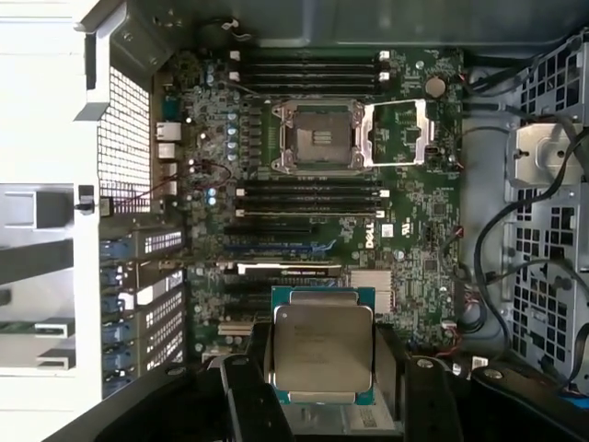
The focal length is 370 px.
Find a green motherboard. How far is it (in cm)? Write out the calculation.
Pixel: (319, 175)
Edges: (178, 205), (459, 194)
Apparent span = sqrt((459 - 178)^2 + (205 - 194)^2) = 281 px
Physical span ≈ 29.0 cm
Distance = focal length * physical span / apparent span = 370 * 29.0 / 281 = 38.2 cm
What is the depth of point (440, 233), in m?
0.377
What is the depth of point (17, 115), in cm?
40.0
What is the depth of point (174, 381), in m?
0.098
